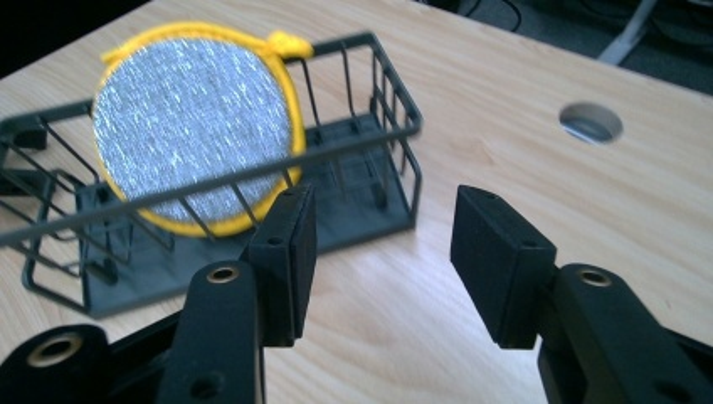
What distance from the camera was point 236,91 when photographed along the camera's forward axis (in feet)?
0.663

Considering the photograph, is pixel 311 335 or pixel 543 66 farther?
pixel 543 66

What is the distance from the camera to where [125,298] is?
240 millimetres

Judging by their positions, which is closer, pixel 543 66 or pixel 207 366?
pixel 207 366

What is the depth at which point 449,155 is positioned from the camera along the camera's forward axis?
0.994 feet

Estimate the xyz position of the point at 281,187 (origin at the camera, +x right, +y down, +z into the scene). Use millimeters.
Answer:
(-44, -8, 216)

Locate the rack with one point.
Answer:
(396,118)

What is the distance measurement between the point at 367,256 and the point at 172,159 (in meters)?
0.139

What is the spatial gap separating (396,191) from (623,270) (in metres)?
0.159

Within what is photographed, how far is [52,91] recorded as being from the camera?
15.13 inches

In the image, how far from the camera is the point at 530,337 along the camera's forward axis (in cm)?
8.0

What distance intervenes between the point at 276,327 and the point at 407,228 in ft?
0.633

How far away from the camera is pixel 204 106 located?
0.657ft

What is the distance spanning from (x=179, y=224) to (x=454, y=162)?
0.208 meters

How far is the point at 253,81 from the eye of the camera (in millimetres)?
203

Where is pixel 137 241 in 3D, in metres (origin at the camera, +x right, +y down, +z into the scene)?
(-0.154, 0.028, 0.257)

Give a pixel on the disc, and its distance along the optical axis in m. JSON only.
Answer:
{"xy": [194, 127], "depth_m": 0.201}

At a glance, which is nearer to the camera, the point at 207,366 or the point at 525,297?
the point at 207,366

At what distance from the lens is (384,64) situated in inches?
8.79
